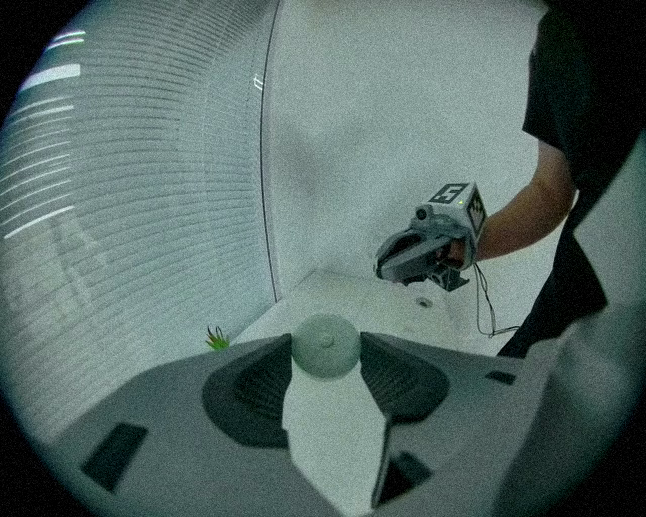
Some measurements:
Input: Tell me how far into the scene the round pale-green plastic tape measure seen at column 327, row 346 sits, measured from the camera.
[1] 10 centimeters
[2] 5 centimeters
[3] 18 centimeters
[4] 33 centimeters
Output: 1
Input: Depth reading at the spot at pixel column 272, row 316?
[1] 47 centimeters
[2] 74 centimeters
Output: 1
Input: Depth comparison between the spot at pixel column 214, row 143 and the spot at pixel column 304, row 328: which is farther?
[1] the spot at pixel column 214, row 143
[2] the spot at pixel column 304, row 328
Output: 1
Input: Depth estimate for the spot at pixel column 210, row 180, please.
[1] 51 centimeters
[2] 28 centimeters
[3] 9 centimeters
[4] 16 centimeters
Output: 2
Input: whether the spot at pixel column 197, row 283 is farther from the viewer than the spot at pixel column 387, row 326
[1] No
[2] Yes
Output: 1
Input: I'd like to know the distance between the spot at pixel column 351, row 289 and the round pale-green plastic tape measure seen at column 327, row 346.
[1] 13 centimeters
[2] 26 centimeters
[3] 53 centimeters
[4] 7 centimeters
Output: 3
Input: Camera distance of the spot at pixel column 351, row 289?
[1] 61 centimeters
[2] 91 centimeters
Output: 1
